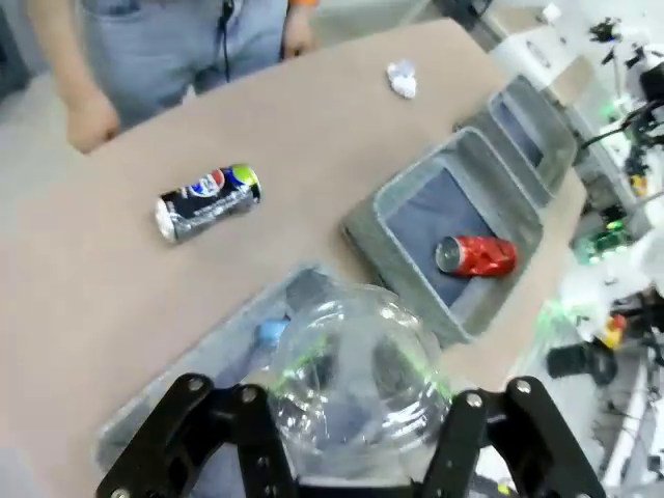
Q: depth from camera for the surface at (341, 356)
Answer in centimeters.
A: Approx. 12 cm.
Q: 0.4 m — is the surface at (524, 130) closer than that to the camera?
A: No.
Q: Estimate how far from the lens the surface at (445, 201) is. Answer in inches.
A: Approx. 25 in.
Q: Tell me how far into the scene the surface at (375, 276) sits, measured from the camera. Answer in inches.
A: Approx. 22 in.
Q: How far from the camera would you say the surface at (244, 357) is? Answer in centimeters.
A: Approx. 40 cm.
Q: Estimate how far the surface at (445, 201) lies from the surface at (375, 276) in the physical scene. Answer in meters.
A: Approx. 0.21 m.
